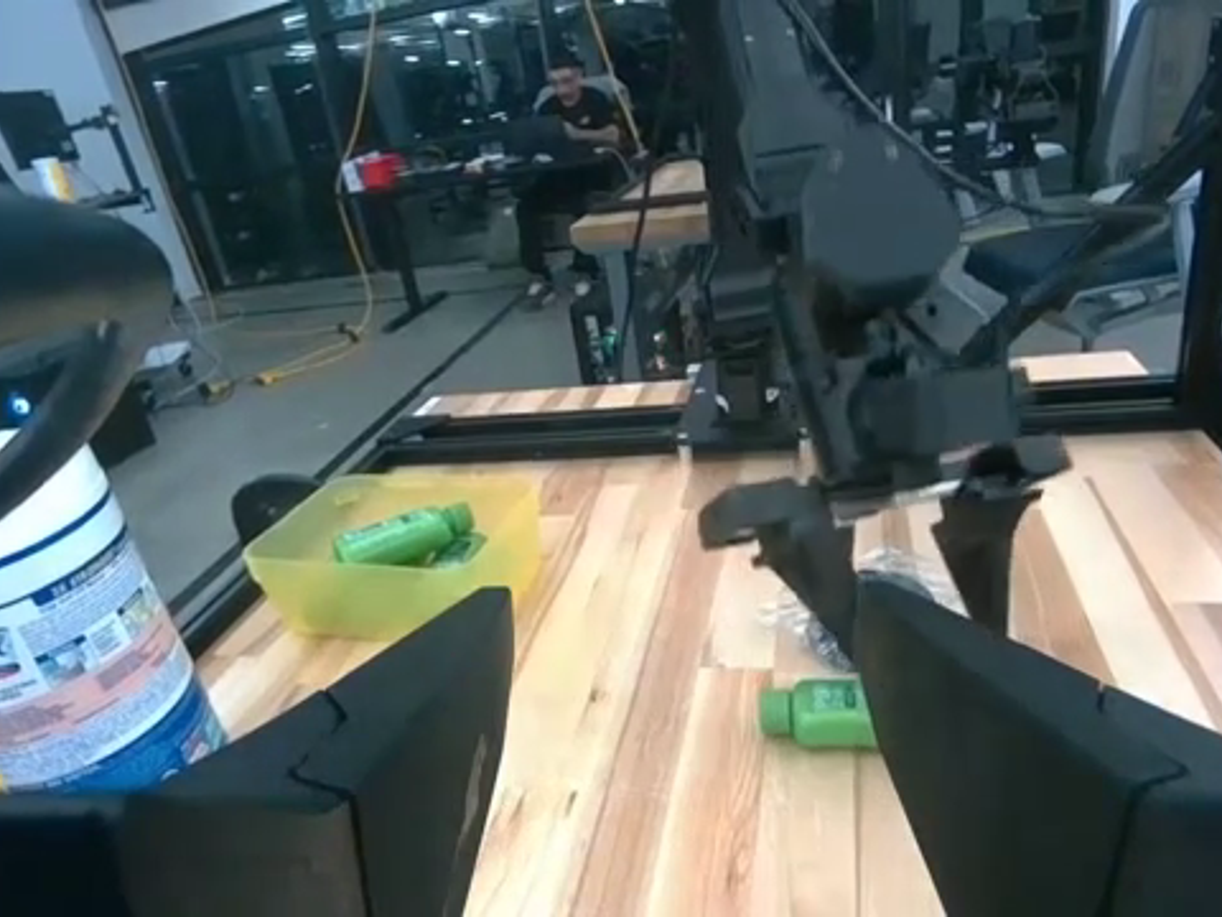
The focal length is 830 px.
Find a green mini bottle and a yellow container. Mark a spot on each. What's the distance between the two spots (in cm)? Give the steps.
Green mini bottle: pixel (813, 711), depth: about 42.0 cm
Yellow container: pixel (339, 599), depth: about 56.3 cm
Gap in the image plane: about 29.2 cm
Depth gap = 56.3 - 42.0 = 14.3 cm
Total distance = sqrt(gap in the image plane^2 + depth gap^2) = sqrt(29.2^2 + 14.3^2) = 32.5 cm
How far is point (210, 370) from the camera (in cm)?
431.2
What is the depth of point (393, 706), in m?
0.070
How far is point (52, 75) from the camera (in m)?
4.384
